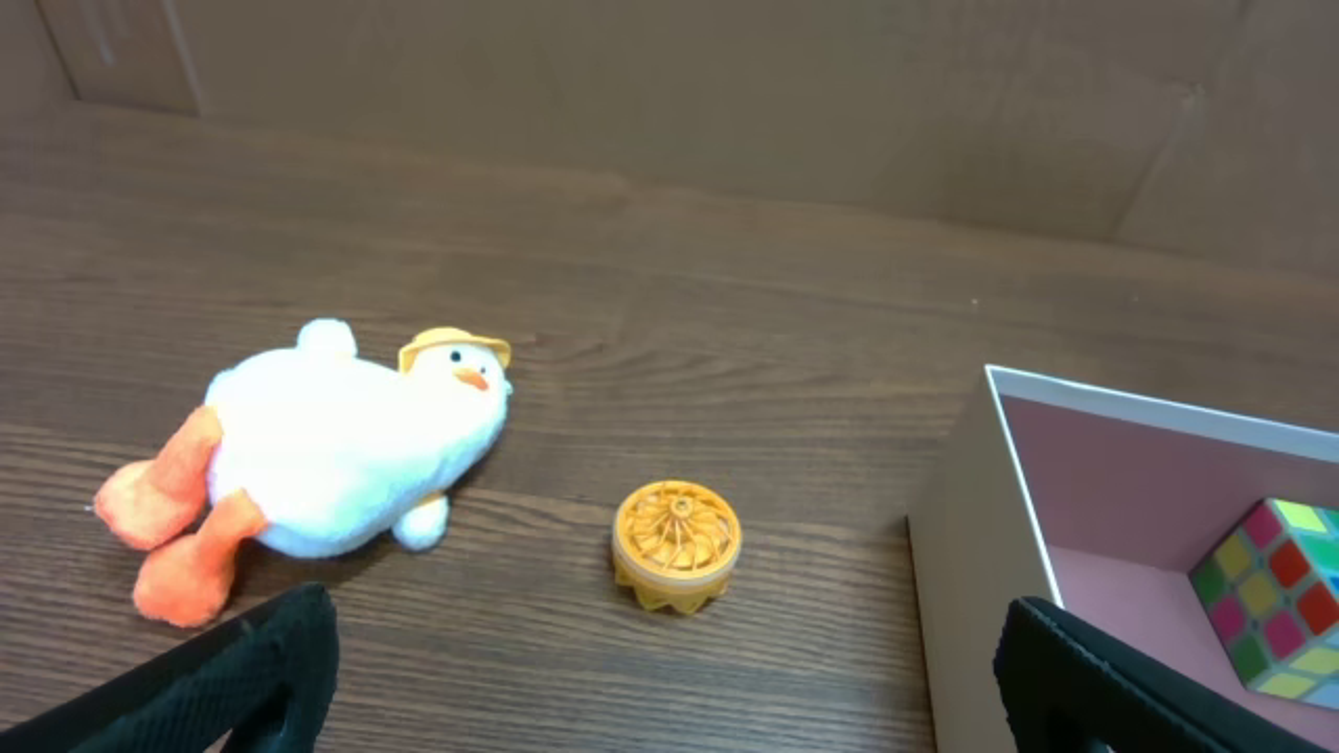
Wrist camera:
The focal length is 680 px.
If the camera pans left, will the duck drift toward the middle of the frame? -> yes
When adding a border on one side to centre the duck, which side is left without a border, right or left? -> right
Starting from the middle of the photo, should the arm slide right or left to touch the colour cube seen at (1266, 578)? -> right
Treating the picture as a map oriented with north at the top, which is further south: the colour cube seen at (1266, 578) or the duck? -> the colour cube
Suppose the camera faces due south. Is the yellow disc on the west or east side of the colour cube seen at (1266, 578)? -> east
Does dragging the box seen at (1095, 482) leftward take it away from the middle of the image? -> no
